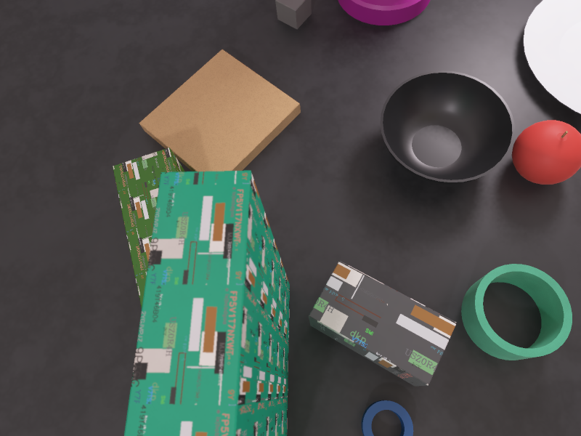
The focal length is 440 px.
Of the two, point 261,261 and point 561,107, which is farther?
point 561,107

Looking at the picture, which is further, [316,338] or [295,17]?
[295,17]

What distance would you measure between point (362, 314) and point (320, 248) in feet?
0.393

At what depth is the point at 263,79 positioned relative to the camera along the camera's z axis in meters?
0.595

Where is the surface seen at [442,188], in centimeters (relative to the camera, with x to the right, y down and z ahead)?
(18.6, -3.6, 54.1)

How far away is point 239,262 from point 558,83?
1.774 ft

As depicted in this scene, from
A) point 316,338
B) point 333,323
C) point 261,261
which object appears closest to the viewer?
point 261,261

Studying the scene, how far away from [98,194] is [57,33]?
29.9cm

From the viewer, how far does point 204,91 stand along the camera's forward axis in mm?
596

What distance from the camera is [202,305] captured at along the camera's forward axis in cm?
21.9

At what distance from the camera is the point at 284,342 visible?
43.5cm

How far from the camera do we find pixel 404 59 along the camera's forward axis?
2.020ft

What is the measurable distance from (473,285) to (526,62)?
13.12 inches

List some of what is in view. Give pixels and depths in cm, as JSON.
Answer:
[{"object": "box", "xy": [382, 325], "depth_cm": 42.0}]

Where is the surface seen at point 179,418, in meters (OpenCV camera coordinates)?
(-0.051, 0.091, 0.201)

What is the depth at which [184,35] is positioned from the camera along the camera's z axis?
2.171 feet

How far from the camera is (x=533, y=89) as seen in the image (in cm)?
58.3

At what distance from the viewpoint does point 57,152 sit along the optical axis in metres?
0.602
